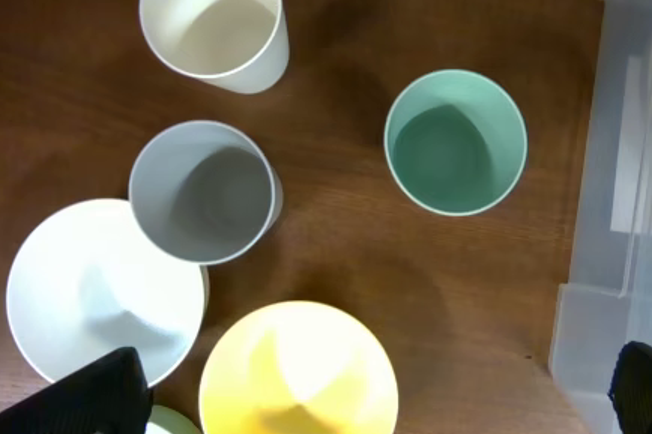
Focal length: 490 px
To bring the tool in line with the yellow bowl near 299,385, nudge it left.
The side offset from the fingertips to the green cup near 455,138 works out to 0.048m to the right.
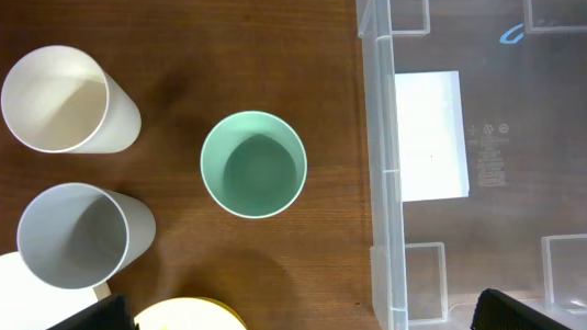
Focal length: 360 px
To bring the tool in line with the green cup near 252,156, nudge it left.
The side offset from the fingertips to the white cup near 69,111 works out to 0.210m to the left.
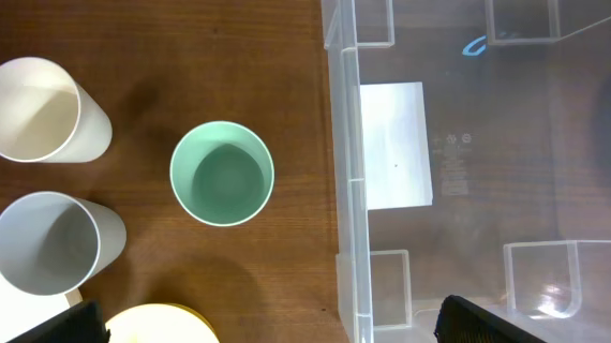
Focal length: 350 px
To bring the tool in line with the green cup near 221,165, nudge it left.
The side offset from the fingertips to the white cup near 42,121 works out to 0.210m to the left.
